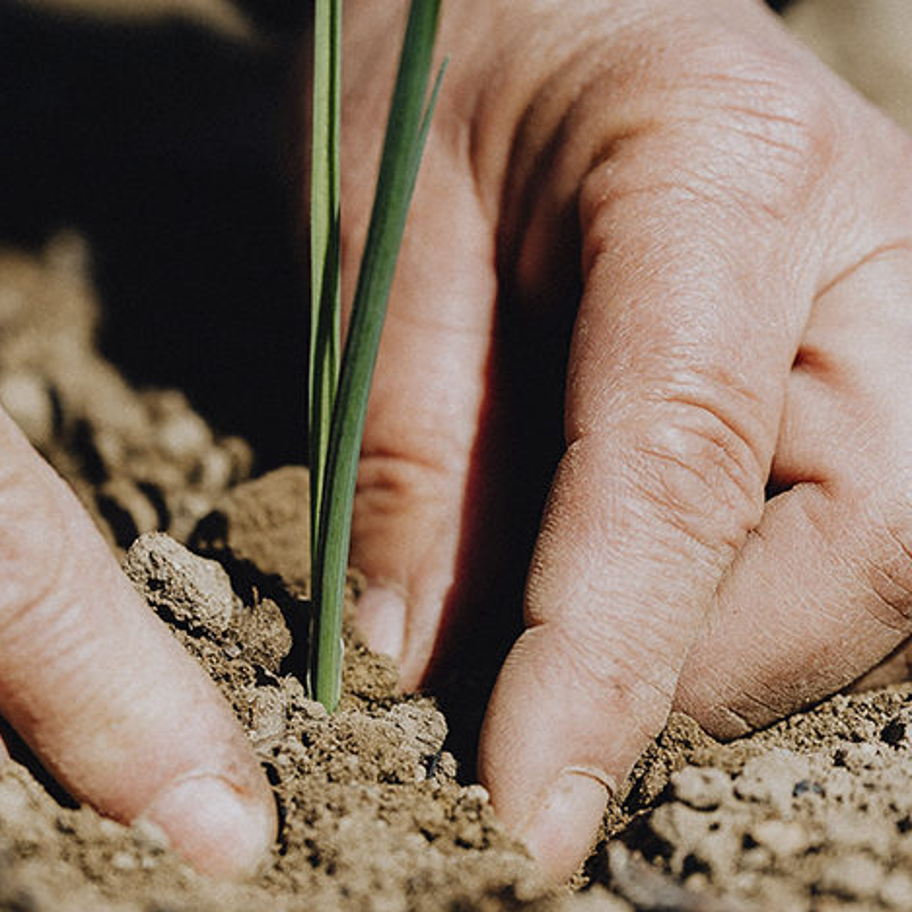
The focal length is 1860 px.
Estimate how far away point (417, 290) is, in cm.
21.9
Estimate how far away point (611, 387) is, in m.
0.18
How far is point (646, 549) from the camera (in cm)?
18.2
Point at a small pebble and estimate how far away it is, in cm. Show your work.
Position in the image: (181, 584)
Edge pixels: (133, 545), (230, 621)
Span in pixels = √((230 - 133)² + (621 - 545)²) = 123 px
True span ≈ 1.2 cm
Distance from the camera = focal length × true span / span in pixels = 1860 × 1.2 / 123 = 18.1 cm
